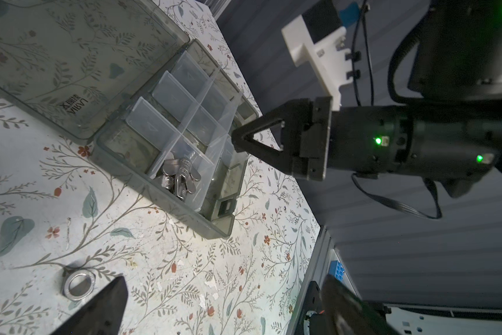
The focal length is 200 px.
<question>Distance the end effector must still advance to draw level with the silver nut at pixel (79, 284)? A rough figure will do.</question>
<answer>6 cm</answer>
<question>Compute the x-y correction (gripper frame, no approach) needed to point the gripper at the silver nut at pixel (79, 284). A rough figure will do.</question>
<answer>left 13 cm, then down 8 cm</answer>
